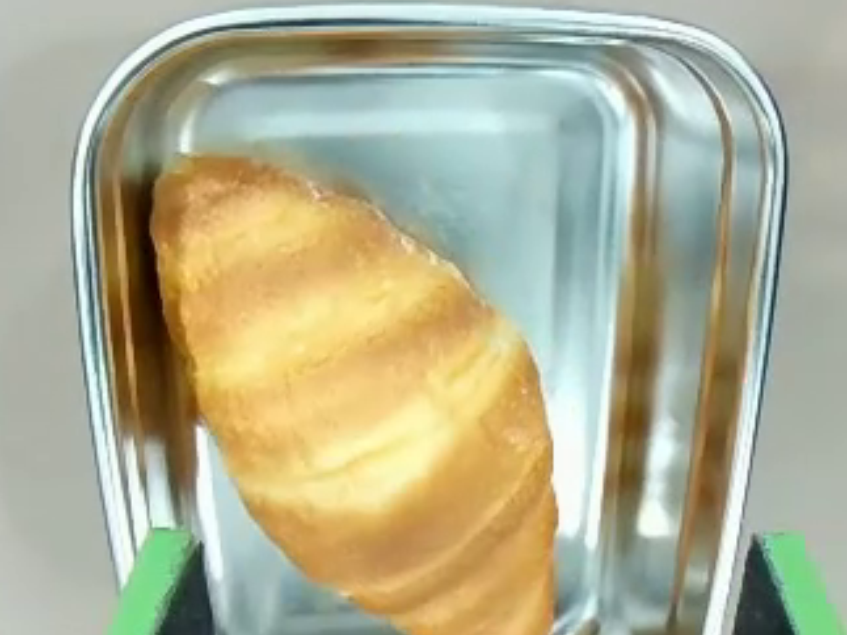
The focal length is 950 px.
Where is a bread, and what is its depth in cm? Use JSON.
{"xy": [360, 405], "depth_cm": 17.6}
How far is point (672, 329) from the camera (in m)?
0.212
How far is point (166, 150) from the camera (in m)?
0.189
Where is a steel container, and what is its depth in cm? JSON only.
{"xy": [704, 111], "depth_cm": 18.3}
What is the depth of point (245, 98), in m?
0.199
